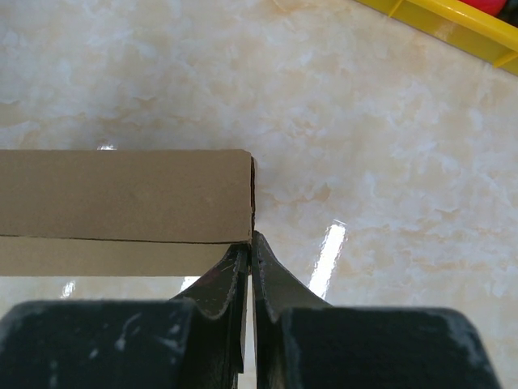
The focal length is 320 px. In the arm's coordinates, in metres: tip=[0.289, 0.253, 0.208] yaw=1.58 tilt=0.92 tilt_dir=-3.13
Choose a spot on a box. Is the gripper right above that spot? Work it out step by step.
Box: pixel (117, 212)
Spot straight below the gripper: (253, 224)
Gap right in the image: about -0.056 m
Gap up in the image: about 0.013 m
Image right, in the arm's axes = (cos(yaw), sin(yaw)) = (cos(1.58), sin(1.58)) = (-0.009, 1.000)
Image up, in the arm's axes = (-sin(yaw), cos(yaw)) = (-1.000, -0.009)
Move = gap right * image right + gap up * image up = -0.056 * (-0.009, 1.000) + 0.013 * (-1.000, -0.009) = (-0.012, -0.056) m
Target = tip + move = (0.289, 0.253) + (-0.012, -0.056) = (0.277, 0.197) m
Length of the move = sqrt((-0.012)^2 + (-0.056)^2) = 0.057 m
Lined up (within 0.02 m)? 0.057 >= 0.02, so no
